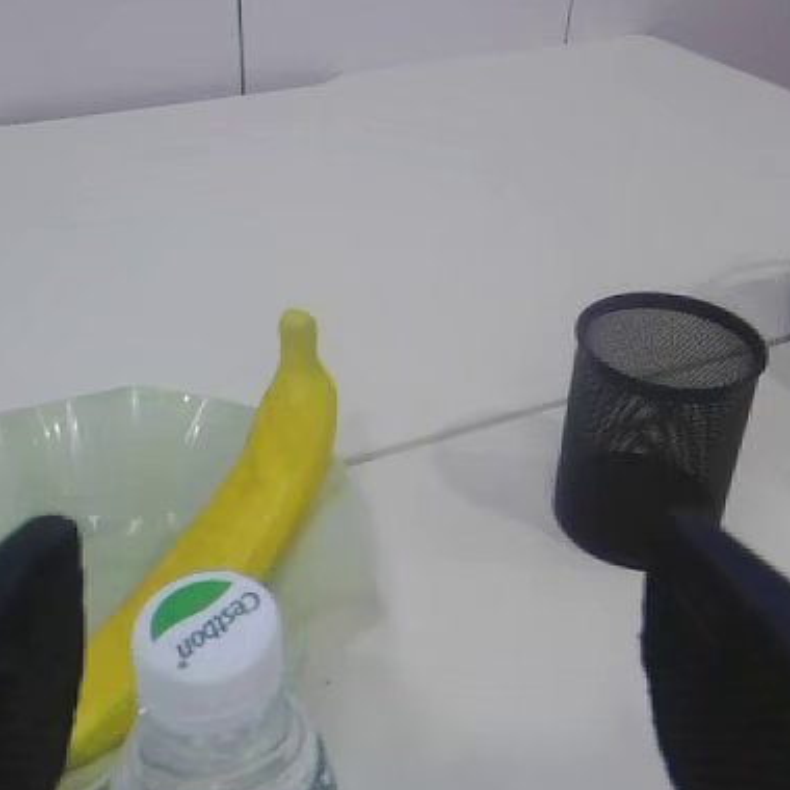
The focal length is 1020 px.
With depth measured from the camera, does `depth(the bottle seen at (225, 766)) < depth(the yellow banana seen at (262, 504))` hold?
Answer:
yes
Comparing closeness to the camera, which of these claims is a mistake: the bottle seen at (225, 766) is nearer or the yellow banana seen at (262, 504) is nearer?
Answer:
the yellow banana is nearer
